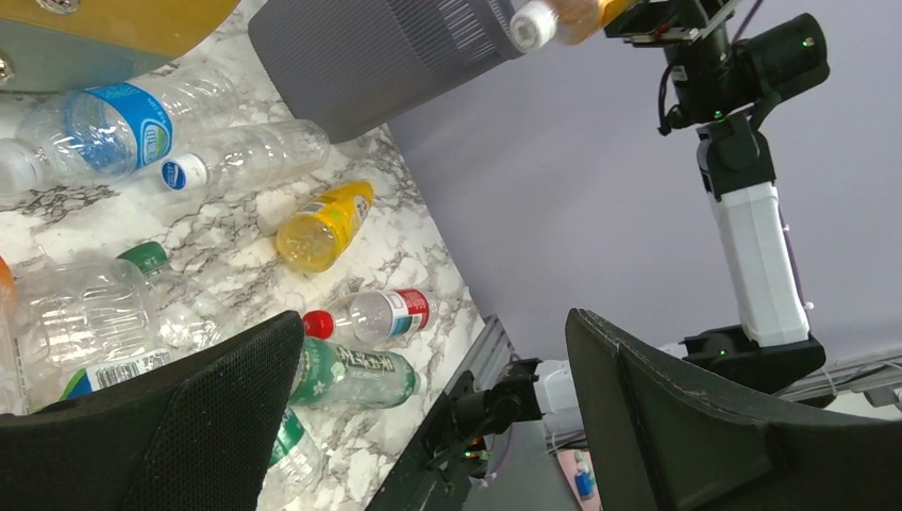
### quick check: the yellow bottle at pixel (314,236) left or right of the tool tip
left

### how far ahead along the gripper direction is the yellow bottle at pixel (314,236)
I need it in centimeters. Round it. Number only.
25

